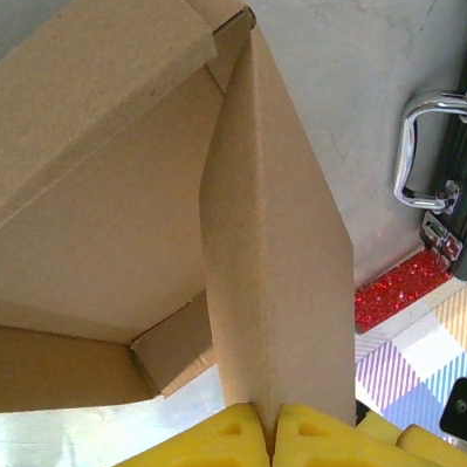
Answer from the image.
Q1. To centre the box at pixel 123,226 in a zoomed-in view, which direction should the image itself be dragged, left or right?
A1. right

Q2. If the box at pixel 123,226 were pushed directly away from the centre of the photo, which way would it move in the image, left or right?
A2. left

